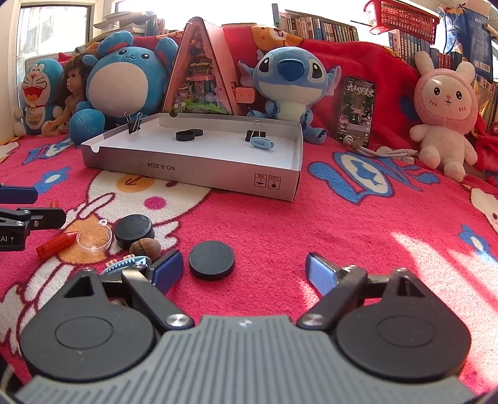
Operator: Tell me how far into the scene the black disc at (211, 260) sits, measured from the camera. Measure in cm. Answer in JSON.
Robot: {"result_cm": 15.8}
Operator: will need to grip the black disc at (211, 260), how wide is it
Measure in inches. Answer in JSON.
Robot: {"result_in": 1.3}
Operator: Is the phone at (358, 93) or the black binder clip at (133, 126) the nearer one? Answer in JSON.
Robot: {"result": "black binder clip"}
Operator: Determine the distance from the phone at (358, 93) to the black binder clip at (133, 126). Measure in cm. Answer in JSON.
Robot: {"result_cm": 47.5}
